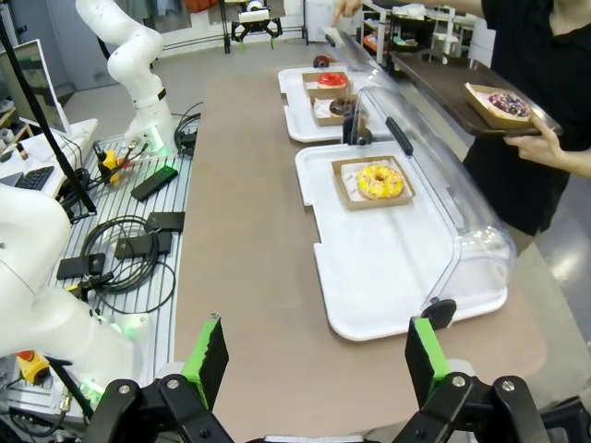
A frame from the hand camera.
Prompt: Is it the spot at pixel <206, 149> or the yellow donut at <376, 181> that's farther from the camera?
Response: the spot at pixel <206, 149>

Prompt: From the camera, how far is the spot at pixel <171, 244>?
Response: approx. 78.8 centimeters

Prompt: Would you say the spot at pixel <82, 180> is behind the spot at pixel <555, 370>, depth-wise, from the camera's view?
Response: no

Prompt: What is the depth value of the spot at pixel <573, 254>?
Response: approx. 159.2 centimeters

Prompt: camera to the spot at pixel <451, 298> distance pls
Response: approx. 42.7 centimeters

